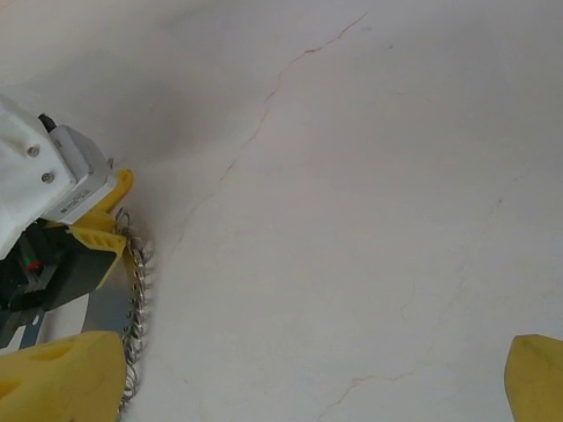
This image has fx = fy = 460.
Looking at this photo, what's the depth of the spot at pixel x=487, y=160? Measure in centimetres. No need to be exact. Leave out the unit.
22
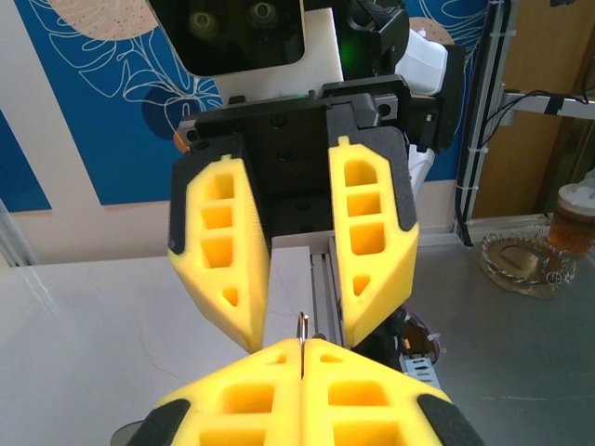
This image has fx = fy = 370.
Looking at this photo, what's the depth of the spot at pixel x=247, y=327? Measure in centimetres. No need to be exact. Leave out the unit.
11
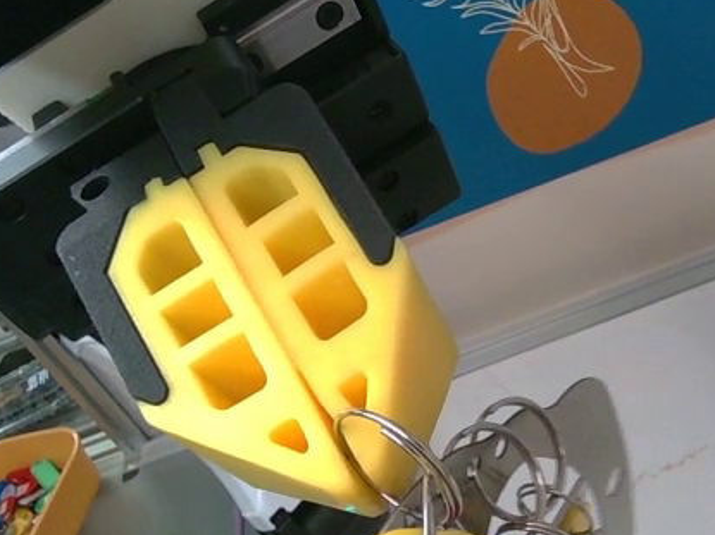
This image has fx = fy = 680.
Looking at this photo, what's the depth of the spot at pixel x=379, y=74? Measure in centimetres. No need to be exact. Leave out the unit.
15
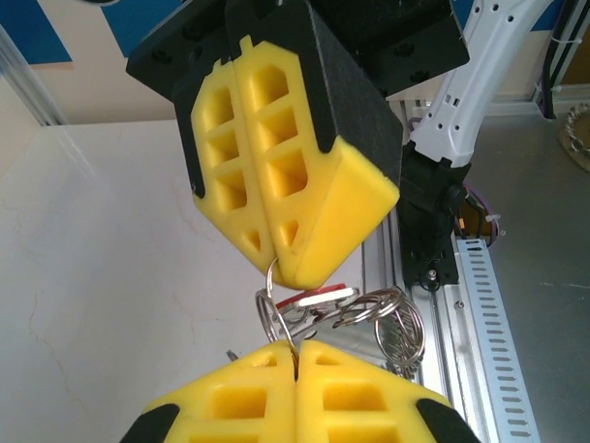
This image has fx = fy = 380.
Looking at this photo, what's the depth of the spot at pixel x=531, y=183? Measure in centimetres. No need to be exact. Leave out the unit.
60
